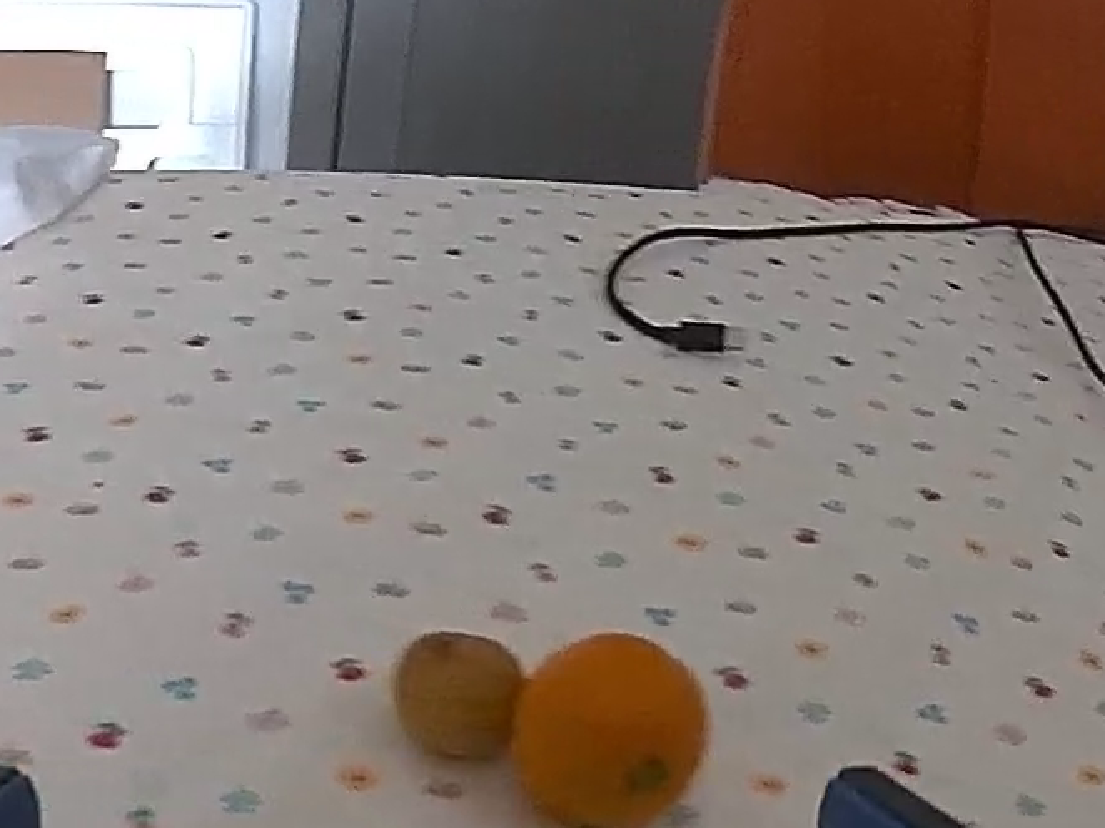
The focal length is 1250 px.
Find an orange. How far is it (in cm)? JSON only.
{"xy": [613, 721], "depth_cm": 23.0}
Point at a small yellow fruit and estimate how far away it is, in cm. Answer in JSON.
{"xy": [454, 683], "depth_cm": 25.1}
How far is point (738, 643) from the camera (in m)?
0.301
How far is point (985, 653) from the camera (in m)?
0.308
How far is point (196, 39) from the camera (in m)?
1.617
